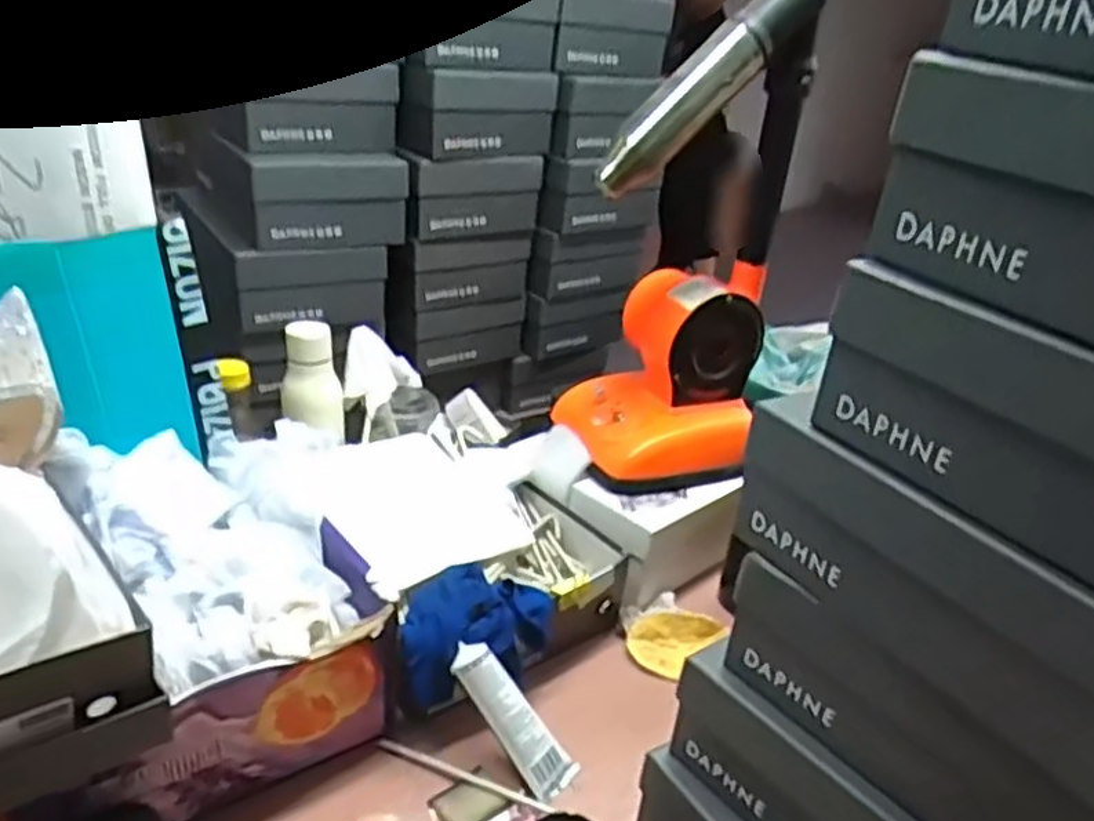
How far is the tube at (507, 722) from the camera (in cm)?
73.7
